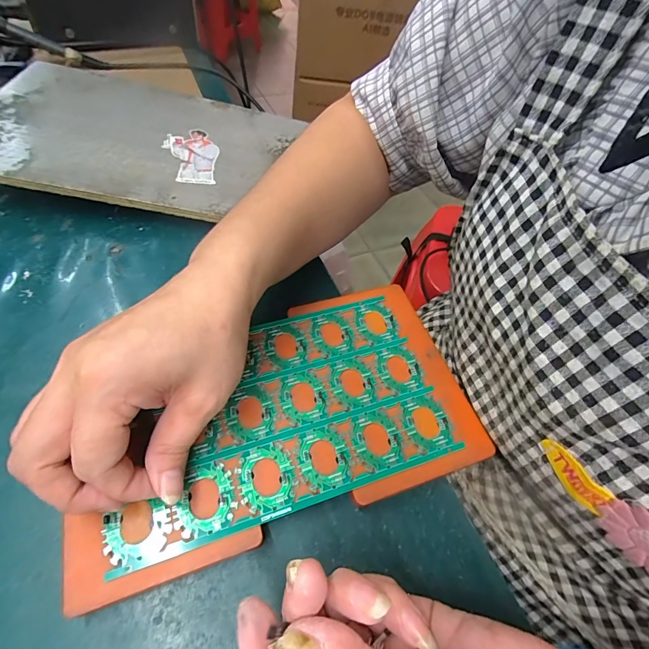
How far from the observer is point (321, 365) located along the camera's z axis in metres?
0.25

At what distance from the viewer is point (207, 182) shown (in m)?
0.34

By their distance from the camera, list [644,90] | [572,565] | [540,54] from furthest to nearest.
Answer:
1. [572,565]
2. [540,54]
3. [644,90]

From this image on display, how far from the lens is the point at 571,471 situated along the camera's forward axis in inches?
7.14

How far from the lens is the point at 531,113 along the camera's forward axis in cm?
19.3

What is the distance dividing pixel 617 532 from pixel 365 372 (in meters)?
0.15

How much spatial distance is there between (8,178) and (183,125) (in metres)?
0.17

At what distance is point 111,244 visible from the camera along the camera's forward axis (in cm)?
31.1

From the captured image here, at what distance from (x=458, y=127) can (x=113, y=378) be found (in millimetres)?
252

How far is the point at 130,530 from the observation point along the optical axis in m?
0.19

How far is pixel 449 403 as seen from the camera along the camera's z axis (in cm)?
24.4

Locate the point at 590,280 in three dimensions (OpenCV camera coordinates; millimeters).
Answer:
(112, -19, 159)

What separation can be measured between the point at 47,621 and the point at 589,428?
0.27m

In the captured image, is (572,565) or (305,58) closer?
(572,565)

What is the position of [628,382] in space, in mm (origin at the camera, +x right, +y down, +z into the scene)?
(121, 23, 150)

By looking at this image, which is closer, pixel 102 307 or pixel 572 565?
pixel 572 565

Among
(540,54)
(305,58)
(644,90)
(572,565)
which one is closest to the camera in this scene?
(644,90)

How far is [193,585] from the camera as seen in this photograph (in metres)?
0.19

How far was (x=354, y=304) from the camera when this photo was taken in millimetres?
282

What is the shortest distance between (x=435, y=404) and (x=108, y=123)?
1.282 ft

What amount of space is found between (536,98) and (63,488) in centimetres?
29.1

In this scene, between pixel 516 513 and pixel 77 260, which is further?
pixel 77 260

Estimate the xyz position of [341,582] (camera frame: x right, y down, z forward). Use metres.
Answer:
(0.007, 0.104, 0.150)
